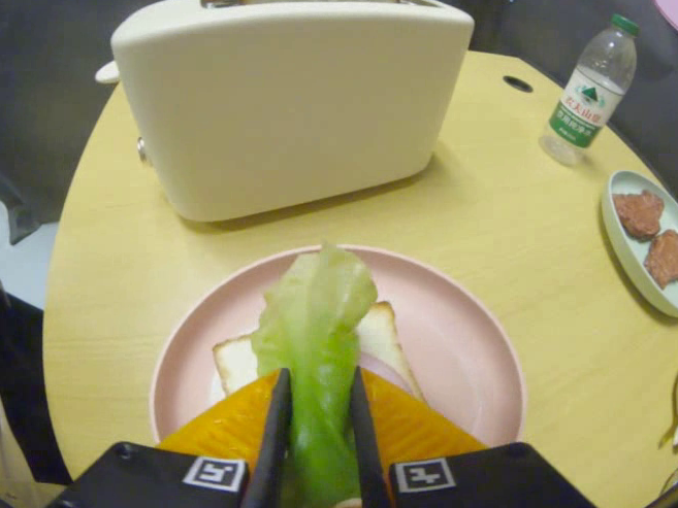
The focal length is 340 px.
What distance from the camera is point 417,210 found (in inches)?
11.00

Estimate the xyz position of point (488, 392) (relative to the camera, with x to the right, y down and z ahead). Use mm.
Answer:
(91, 98, 177)

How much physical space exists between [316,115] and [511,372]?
20.8 cm

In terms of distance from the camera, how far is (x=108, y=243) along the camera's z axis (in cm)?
23.7

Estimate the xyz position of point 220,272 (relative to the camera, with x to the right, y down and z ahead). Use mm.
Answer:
(-86, 16, 234)

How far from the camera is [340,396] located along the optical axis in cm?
12.1

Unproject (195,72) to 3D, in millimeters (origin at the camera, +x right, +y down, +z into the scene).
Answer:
(-69, -99, 129)

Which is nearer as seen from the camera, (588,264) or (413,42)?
(413,42)

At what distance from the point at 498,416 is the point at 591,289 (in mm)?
170

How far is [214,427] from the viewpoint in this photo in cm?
9.1

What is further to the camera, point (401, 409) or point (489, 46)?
point (489, 46)

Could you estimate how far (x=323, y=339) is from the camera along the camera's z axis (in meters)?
0.137

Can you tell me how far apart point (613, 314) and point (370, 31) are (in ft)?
1.042

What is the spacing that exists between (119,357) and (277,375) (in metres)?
0.141

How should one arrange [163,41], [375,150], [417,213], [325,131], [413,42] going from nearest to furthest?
[163,41]
[413,42]
[325,131]
[375,150]
[417,213]

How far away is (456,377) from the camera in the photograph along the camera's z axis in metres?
0.189

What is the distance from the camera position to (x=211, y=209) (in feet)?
0.754

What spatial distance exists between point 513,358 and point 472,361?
0.029 m

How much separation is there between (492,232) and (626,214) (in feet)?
0.593

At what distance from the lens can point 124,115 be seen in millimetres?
334

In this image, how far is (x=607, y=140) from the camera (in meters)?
0.381

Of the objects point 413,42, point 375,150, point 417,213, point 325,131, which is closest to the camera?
point 413,42

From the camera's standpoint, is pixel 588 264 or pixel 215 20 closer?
pixel 215 20
